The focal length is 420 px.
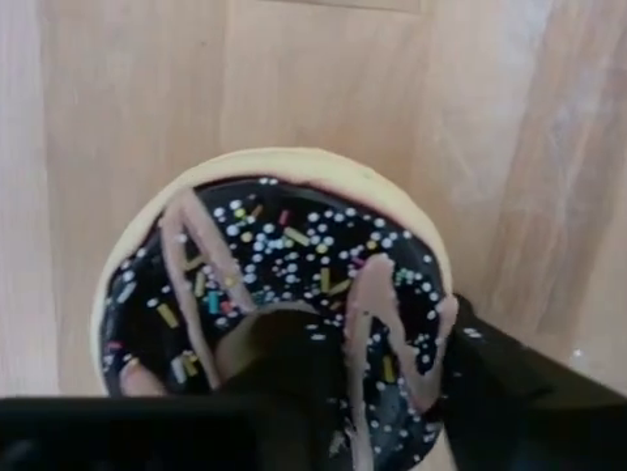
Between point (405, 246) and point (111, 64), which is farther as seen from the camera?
point (111, 64)

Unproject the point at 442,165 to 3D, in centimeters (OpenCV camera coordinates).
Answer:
(2.9, -1.6, 9.2)

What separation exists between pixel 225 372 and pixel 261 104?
0.190 feet

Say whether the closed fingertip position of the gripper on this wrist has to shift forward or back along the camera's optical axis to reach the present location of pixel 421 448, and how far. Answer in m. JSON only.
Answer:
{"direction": "back", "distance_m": 0.024}

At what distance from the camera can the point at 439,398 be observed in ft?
0.269

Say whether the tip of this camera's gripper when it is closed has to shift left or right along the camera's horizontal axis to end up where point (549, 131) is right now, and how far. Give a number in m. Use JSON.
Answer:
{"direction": "right", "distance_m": 0.033}

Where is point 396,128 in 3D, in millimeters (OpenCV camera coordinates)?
(18, -23, 92)

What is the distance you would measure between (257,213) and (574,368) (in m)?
0.085

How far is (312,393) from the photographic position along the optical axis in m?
0.062

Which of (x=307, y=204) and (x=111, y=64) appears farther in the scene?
(x=111, y=64)

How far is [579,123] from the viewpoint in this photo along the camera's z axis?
8.5 centimetres

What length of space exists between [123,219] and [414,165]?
7.3cm

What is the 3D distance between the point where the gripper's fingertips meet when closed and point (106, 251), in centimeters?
7.2

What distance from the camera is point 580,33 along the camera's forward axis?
0.267ft

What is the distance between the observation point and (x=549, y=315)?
0.096 meters

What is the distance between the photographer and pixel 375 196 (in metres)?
0.078

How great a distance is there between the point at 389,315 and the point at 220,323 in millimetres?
32

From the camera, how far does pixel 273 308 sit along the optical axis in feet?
0.264

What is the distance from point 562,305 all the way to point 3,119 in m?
0.142

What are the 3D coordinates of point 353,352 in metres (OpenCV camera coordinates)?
(0.008, 0.022, 0.081)

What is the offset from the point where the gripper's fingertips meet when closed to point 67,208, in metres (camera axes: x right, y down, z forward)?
(-0.080, -0.026, 0.003)

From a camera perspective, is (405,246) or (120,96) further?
(120,96)

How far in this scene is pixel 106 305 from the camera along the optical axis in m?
0.086

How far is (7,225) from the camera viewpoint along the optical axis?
0.115 m
